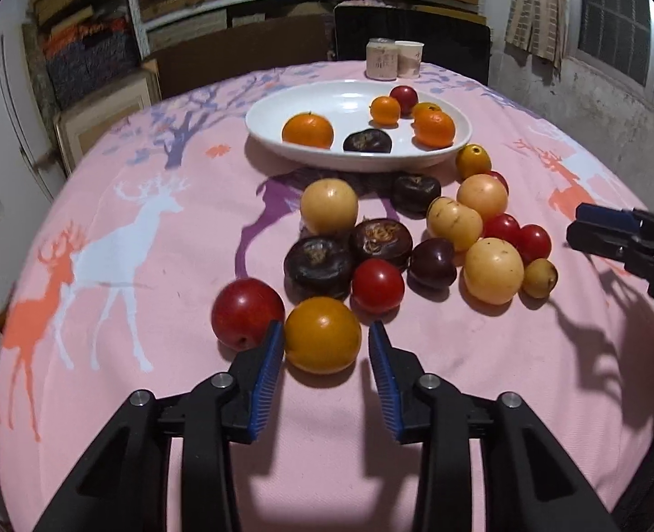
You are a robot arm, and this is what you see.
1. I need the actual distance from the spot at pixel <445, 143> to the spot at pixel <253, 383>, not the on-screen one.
about 28 cm
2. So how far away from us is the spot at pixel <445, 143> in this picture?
about 25 cm
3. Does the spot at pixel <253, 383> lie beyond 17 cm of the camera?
no
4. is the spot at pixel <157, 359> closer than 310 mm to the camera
yes
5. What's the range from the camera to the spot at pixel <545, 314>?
about 14 cm
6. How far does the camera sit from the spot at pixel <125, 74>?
about 83 cm
